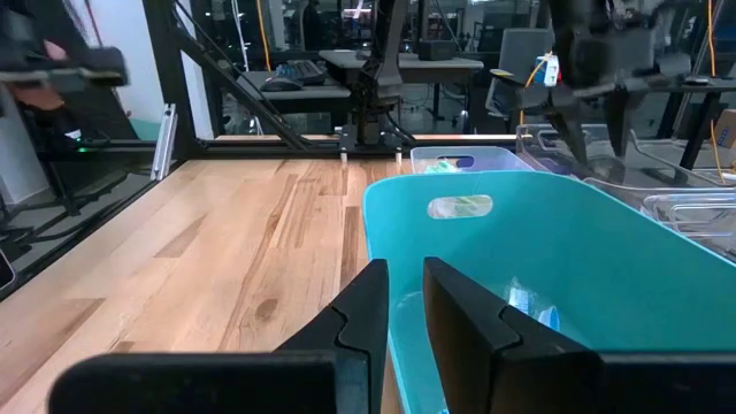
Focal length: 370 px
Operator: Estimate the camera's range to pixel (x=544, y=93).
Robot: about 416 millimetres
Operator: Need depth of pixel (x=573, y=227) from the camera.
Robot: about 313 millimetres
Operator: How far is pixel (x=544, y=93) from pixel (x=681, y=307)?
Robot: about 266 millimetres
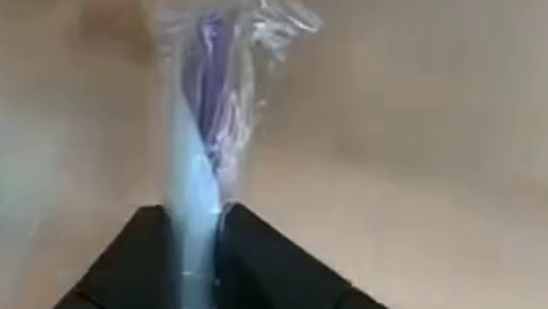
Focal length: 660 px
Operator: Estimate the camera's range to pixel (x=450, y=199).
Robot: about 124 millimetres
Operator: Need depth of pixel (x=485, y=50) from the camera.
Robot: about 114 millimetres
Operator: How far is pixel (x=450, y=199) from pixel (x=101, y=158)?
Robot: about 61 millimetres
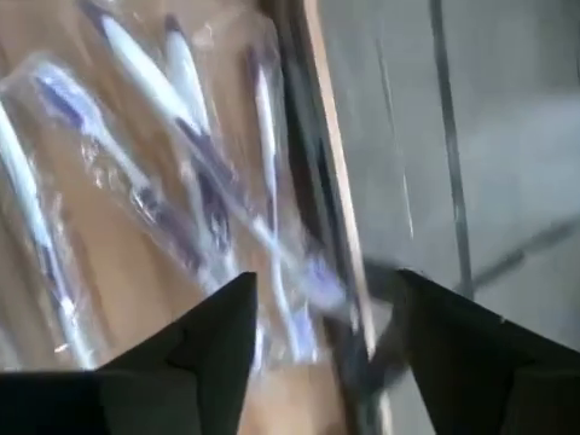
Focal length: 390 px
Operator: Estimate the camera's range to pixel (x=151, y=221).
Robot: about 182 millimetres
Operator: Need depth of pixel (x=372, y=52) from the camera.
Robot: about 1404 millimetres
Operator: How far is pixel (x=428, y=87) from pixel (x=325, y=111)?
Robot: about 1531 millimetres
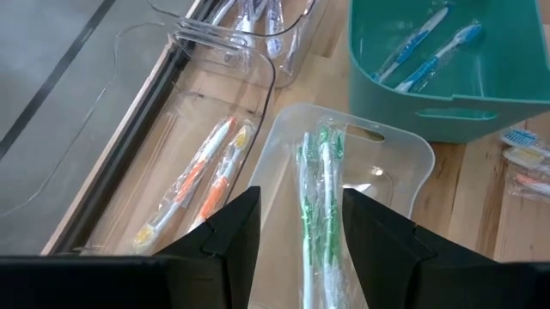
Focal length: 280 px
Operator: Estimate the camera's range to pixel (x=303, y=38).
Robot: about 369 millimetres
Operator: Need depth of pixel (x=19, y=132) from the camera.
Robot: about 1428 millimetres
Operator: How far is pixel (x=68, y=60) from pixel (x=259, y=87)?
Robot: about 1730 millimetres
